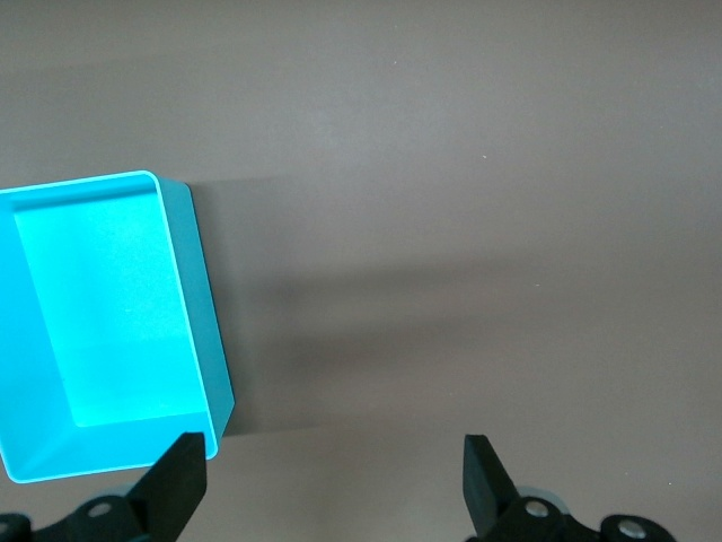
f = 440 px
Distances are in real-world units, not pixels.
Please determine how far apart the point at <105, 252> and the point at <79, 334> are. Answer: Approximately 4.6 inches.
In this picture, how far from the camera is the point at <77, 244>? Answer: Approximately 21.3 inches.
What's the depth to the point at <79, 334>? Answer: Approximately 22.2 inches.
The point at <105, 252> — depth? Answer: Approximately 21.4 inches.
